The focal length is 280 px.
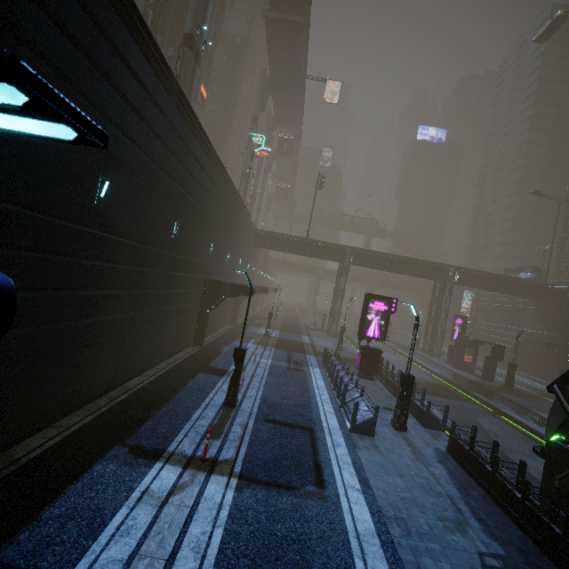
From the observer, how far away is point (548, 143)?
219ft

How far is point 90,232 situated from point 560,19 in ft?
202

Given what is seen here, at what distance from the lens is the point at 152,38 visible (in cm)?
1027

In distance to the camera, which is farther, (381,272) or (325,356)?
(381,272)

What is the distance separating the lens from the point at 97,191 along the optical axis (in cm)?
866

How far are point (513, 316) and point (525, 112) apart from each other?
57.8 m

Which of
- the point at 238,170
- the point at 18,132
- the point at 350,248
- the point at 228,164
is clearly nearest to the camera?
the point at 18,132

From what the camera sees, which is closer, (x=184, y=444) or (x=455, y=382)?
(x=184, y=444)

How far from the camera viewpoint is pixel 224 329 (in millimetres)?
28906

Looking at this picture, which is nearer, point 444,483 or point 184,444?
point 184,444

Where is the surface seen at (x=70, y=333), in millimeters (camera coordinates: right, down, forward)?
(-6318, 1458, 8406)

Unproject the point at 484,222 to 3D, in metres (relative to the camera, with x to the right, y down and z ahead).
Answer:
(53.47, -16.48, 75.88)

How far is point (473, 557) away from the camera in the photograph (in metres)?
6.55

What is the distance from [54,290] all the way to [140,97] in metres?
6.83

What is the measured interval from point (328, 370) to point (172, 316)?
11.1 m

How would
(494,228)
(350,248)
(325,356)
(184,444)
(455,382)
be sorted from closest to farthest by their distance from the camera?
1. (184,444)
2. (325,356)
3. (455,382)
4. (350,248)
5. (494,228)

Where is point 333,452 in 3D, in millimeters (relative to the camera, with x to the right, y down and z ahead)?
(1718, 5835, 9906)

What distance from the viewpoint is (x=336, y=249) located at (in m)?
37.2

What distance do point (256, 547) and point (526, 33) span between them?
380ft

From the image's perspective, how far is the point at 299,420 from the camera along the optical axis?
11.8 metres

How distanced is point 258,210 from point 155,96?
5576 cm

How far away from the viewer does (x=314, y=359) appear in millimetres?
23188

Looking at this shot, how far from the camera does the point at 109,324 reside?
1020 centimetres
